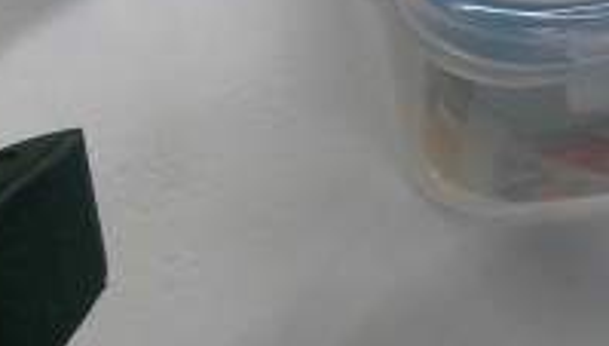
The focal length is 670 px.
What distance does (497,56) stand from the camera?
0.09 m

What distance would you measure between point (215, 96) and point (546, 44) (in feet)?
0.33

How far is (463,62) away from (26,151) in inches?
2.31

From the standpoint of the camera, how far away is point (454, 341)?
0.430 feet

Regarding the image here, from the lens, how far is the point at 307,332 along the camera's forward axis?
0.444 feet

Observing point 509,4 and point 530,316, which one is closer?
point 509,4

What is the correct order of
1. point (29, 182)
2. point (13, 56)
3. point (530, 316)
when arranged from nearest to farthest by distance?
point (29, 182), point (530, 316), point (13, 56)

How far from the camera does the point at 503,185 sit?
0.14 meters

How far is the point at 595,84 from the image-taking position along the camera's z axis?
87 millimetres

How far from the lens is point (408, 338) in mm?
133

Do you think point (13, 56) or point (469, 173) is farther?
point (13, 56)

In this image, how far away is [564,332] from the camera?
129 mm

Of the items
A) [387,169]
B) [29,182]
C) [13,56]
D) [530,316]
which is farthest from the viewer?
[13,56]

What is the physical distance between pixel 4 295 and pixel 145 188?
80 mm

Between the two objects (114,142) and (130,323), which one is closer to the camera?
(130,323)

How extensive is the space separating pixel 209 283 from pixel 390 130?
0.05m

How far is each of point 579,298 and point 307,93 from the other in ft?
0.26

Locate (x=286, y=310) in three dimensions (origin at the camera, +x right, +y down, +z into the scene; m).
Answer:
(-0.004, 0.029, 0.138)

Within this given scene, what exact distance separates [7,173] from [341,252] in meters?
0.08

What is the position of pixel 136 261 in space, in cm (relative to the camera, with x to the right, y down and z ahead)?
(-3.6, 1.9, 14.8)

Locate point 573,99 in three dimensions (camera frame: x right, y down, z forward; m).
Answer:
(0.037, -0.010, 0.088)

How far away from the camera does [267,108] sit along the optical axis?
0.16 m

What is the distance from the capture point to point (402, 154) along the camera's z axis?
0.15 metres
